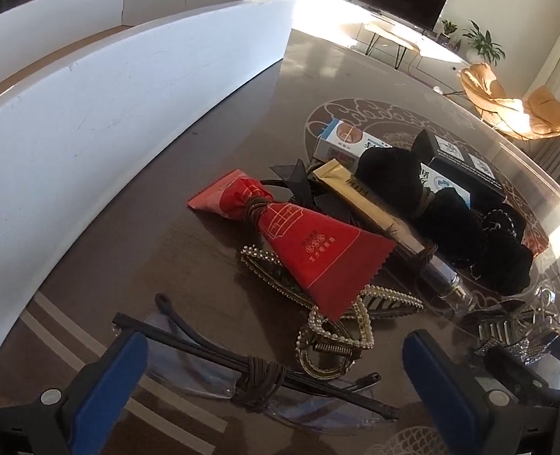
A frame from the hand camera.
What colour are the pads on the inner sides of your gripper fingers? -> Blue.
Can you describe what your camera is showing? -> I see a shiny dark tabletop with a red packet, a pearl-trimmed hair clip, a folded pair of glasses, small boxes and fuzzy black items, with my gripper's fingers at the bottom edge.
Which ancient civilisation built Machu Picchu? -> Machu Picchu was built by the Inca in the 15th century.
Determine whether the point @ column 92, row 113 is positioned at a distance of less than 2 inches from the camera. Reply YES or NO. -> NO
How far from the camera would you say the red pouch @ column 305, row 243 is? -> 5.6 inches
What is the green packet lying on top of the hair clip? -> The packet is red, not green.
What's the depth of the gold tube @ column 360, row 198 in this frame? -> 7.2 inches
